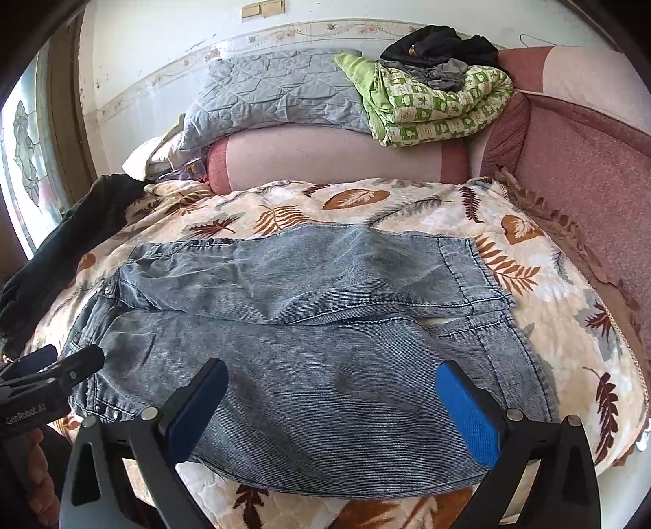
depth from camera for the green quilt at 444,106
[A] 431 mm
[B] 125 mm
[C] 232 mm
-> A
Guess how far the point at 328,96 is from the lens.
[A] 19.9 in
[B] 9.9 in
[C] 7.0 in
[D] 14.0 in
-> A
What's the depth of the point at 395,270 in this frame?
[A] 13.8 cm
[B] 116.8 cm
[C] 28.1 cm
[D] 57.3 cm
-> C
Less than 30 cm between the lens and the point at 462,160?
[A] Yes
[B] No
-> B
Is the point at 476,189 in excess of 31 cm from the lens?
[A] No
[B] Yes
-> B
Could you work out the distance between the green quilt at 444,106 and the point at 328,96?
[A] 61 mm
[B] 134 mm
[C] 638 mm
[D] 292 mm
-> D
